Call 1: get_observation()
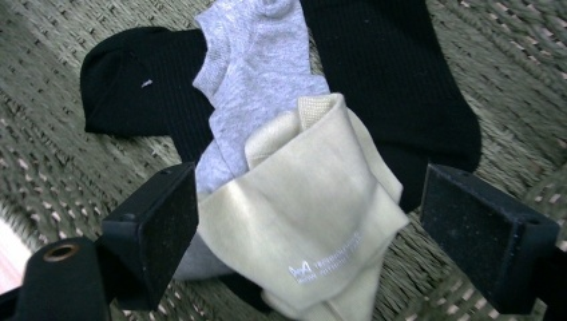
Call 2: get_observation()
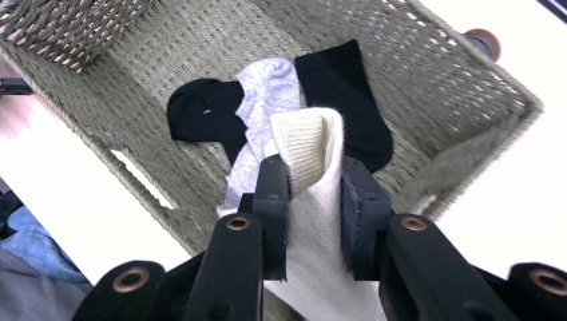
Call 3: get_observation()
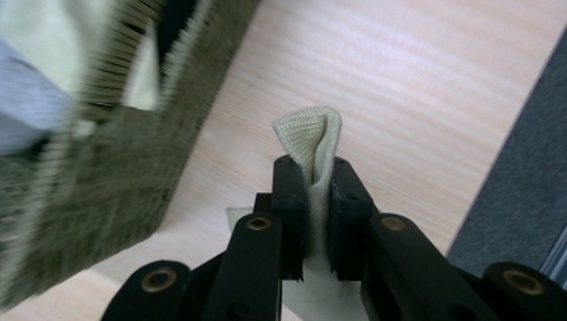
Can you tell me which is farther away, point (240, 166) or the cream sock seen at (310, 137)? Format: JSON {"answer": "point (240, 166)"}
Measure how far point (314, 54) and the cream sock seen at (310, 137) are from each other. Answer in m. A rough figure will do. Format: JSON {"answer_m": 0.11}
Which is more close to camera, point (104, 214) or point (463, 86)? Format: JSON {"answer": "point (104, 214)"}
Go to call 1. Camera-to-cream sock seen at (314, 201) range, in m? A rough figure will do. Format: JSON {"answer_m": 0.15}
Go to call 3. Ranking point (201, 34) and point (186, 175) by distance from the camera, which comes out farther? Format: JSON {"answer": "point (186, 175)"}
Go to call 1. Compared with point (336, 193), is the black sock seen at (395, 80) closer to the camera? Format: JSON {"answer": false}
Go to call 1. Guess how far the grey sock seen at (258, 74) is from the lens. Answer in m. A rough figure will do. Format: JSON {"answer_m": 0.17}
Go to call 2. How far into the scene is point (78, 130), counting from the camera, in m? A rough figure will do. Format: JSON {"answer_m": 0.23}
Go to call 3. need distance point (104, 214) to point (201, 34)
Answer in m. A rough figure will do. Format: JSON {"answer_m": 0.11}
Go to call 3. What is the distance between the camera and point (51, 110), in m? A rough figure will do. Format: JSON {"answer_m": 0.20}
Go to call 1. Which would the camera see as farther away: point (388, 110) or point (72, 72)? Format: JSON {"answer": "point (72, 72)"}
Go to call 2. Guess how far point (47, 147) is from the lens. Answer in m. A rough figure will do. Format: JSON {"answer_m": 0.36}
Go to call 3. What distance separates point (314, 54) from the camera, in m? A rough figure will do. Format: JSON {"answer_m": 0.21}
